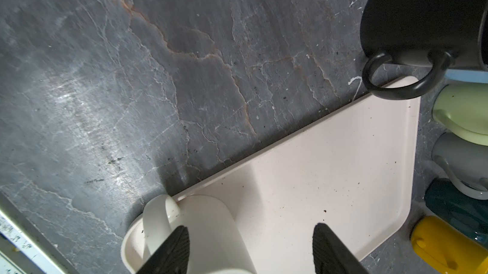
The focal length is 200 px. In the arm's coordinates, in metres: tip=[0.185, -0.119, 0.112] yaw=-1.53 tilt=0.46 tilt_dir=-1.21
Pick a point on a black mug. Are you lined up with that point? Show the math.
Black mug: pixel (447, 16)
Spot straight below the gripper: (201, 149)
Error right in the image ≈ 0.174 m
Error up in the image ≈ 0.101 m
Image right, in the arm's axes = (cos(yaw), sin(yaw)) = (cos(-1.53), sin(-1.53)) = (0.041, -0.999)
Image up, in the arm's axes = (-sin(yaw), cos(yaw)) = (0.999, 0.041)
Move = error right * image right + error up * image up = 0.174 * (0.041, -0.999) + 0.101 * (0.999, 0.041) = (0.108, -0.170) m
New position = tip + move = (0.185, -0.119) + (0.108, -0.170) = (0.293, -0.289) m
Length of the move = sqrt(0.108^2 + (-0.170)^2) = 0.201 m
Lined up (within 0.02 m)? 0.201 >= 0.02, so no
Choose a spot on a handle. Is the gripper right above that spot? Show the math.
Handle: pixel (441, 59)
Spot straight below the gripper: (201, 149)
Error right in the image ≈ 0.180 m
Error up in the image ≈ 0.072 m
Image right, in the arm's axes = (cos(yaw), sin(yaw)) = (cos(-1.53), sin(-1.53)) = (0.041, -0.999)
Image up, in the arm's axes = (-sin(yaw), cos(yaw)) = (0.999, 0.041)
Move = error right * image right + error up * image up = 0.180 * (0.041, -0.999) + 0.072 * (0.999, 0.041) = (0.079, -0.177) m
New position = tip + move = (0.185, -0.119) + (0.079, -0.177) = (0.264, -0.296) m
Length of the move = sqrt(0.079^2 + (-0.177)^2) = 0.194 m
Lined up (within 0.02 m)? 0.194 >= 0.02, so no
